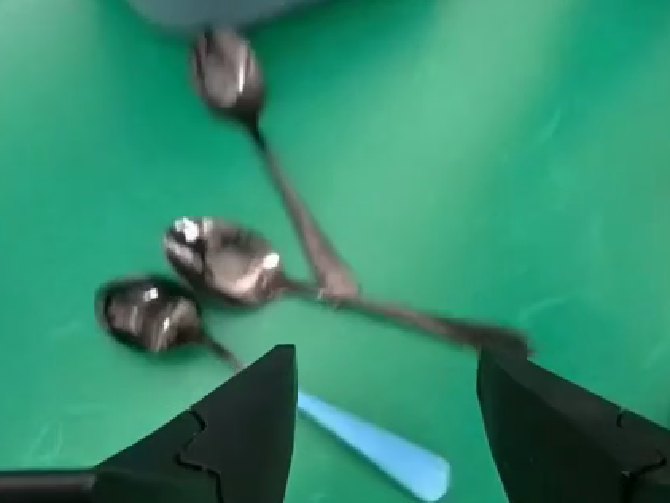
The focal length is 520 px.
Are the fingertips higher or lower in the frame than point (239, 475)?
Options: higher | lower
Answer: higher
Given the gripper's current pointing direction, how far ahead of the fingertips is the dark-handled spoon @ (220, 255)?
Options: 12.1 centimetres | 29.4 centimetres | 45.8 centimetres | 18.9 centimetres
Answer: 12.1 centimetres
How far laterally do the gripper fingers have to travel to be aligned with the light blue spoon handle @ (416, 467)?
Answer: 2.0 centimetres to the right
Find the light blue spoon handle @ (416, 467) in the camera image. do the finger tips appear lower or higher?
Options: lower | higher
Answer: higher
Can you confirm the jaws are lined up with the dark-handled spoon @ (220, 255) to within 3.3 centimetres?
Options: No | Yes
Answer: No
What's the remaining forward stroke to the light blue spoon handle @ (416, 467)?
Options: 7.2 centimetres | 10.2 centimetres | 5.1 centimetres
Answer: 7.2 centimetres
